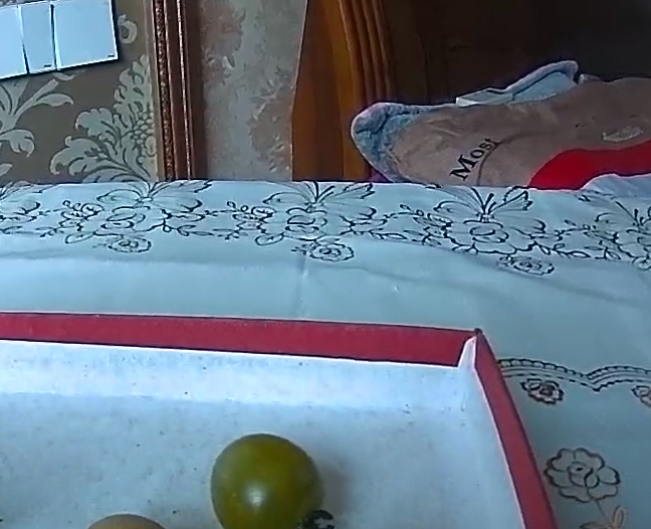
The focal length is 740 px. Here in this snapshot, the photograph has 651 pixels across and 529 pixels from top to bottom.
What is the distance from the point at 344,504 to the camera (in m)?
0.237

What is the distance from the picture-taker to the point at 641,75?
1.932 metres

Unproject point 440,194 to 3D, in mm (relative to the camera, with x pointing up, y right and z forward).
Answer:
(53, 86, 556)

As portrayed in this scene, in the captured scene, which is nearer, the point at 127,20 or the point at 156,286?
the point at 156,286

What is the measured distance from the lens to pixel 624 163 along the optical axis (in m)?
1.118

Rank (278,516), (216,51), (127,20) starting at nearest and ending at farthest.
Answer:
1. (278,516)
2. (127,20)
3. (216,51)

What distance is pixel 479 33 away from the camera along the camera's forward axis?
1357 millimetres

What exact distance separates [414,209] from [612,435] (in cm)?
26.9

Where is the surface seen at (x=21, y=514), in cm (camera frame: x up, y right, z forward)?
(-8.1, -9.9, 22.1)

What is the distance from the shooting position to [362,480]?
248mm

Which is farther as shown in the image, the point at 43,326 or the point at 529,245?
the point at 529,245

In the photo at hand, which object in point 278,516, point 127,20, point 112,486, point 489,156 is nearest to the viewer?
point 278,516

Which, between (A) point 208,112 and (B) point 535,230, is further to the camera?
(A) point 208,112

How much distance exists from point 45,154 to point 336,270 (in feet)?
2.026

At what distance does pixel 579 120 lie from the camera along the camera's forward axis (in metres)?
1.247

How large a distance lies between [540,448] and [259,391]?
0.111 m

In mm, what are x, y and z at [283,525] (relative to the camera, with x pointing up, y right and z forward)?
(-74, -11, 205)

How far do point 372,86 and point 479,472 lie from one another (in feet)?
3.132

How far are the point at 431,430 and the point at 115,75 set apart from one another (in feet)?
2.617

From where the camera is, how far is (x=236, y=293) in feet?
1.269

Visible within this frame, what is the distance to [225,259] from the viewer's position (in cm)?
42.6

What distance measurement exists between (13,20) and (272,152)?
516mm

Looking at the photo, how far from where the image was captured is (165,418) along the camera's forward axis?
273 mm
